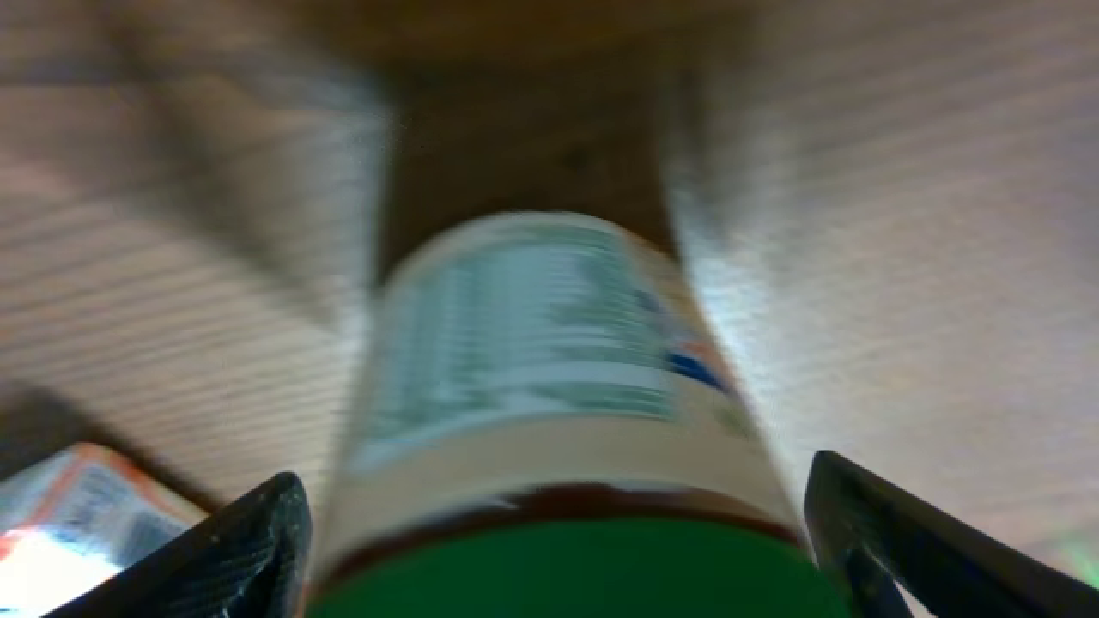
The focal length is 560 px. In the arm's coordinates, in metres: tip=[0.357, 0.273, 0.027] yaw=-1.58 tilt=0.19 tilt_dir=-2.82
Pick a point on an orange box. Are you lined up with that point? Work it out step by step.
Orange box: at (78, 500)
Spot straight below the gripper: (534, 370)
Offset right in the image ~ -0.097 m
Offset up in the image ~ -0.018 m
Image right, in the arm's axes = (cos(yaw), sin(yaw)) = (cos(-1.58), sin(-1.58)) = (-0.009, -1.000)
Image up, in the arm's axes = (-sin(yaw), cos(yaw)) = (1.000, -0.009)
Move = offset right * image right + offset up * image up = -0.097 * (-0.009, -1.000) + (-0.018) * (1.000, -0.009) = (-0.017, 0.097) m
New position = tip + move = (0.357, 0.273) + (-0.017, 0.097) = (0.340, 0.370) m
Distance to move = sqrt((-0.017)**2 + 0.097**2) = 0.098 m
Lined up (within 0.02 m)? 0.098 >= 0.02, so no
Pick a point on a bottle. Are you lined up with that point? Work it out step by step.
Bottle: at (550, 395)
Spot straight below the gripper: (534, 370)
Offset right in the image ~ 0.001 m
Offset up in the image ~ 0.037 m, ignoring height (the point only appears below the landing spot because of the viewpoint)
Image right, in the arm's axes = (cos(yaw), sin(yaw)) = (cos(-1.58), sin(-1.58)) = (-0.009, -1.000)
Image up, in the arm's axes = (-sin(yaw), cos(yaw)) = (1.000, -0.009)
Move = offset right * image right + offset up * image up = 0.001 * (-0.009, -1.000) + 0.037 * (1.000, -0.009) = (0.037, -0.001) m
New position = tip + move = (0.357, 0.273) + (0.037, -0.001) = (0.394, 0.272) m
Distance to move = sqrt(0.037**2 + (-0.001)**2) = 0.037 m
Lined up (within 0.02 m)? 0.037 >= 0.02, so no
